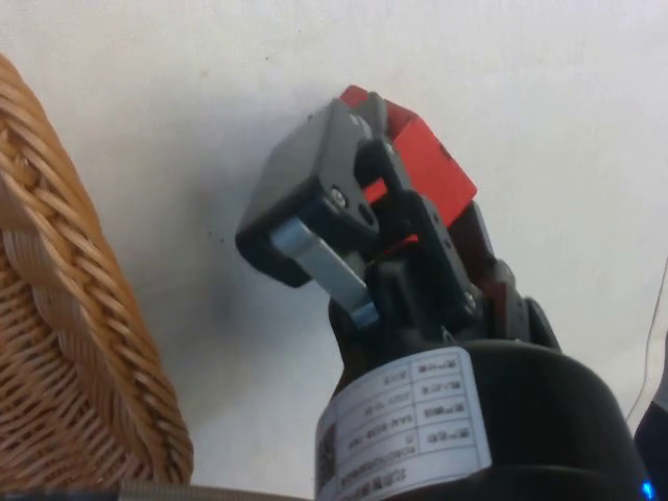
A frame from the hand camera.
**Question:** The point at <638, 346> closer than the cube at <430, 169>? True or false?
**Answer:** false

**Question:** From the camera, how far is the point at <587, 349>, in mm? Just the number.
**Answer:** 426

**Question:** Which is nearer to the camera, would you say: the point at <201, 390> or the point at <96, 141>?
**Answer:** point at <96, 141>

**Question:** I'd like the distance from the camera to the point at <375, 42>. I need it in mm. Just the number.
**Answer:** 260

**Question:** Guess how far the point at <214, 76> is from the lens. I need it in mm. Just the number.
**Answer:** 236

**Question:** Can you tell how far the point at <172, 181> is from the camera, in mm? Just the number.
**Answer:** 247

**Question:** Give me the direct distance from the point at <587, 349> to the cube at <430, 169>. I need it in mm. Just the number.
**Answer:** 248

